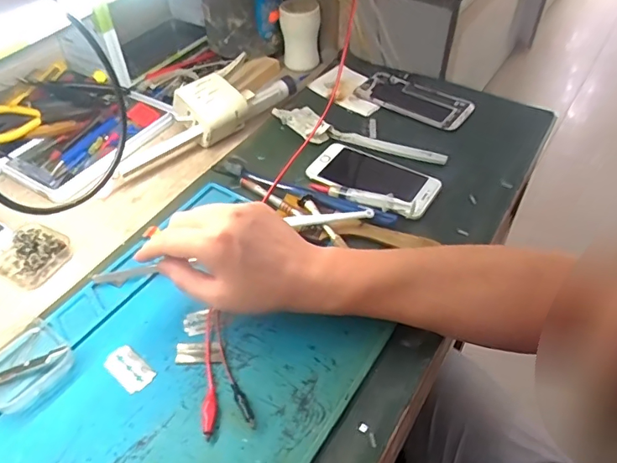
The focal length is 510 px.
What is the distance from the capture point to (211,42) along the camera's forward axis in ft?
2.355

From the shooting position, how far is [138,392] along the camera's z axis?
38.1 centimetres

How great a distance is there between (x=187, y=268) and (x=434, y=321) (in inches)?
7.63

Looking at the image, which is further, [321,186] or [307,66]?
[307,66]

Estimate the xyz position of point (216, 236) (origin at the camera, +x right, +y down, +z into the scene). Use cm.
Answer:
(-6.5, 0.3, 35.9)

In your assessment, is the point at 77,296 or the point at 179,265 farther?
the point at 77,296

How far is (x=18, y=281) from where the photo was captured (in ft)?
1.509

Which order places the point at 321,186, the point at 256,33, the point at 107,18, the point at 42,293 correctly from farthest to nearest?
the point at 256,33
the point at 107,18
the point at 321,186
the point at 42,293

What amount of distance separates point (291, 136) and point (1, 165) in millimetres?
324

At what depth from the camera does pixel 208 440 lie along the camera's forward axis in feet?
1.167

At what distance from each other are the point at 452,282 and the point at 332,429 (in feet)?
0.459

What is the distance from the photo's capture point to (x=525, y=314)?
0.378 meters

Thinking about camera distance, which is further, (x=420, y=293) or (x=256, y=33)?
(x=256, y=33)

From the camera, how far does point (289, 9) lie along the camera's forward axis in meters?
0.695

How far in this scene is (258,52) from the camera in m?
0.713

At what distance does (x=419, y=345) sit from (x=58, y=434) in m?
0.274

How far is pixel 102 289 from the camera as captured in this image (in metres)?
0.446

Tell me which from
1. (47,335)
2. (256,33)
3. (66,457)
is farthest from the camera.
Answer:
(256,33)

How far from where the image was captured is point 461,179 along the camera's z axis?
54.5 cm

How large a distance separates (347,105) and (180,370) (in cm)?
39.9

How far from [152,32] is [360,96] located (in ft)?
1.358

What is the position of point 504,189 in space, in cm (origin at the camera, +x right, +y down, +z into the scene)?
(20.6, -4.5, 53.1)

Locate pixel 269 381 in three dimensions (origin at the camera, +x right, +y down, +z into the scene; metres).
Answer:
(-0.030, 0.114, 0.386)
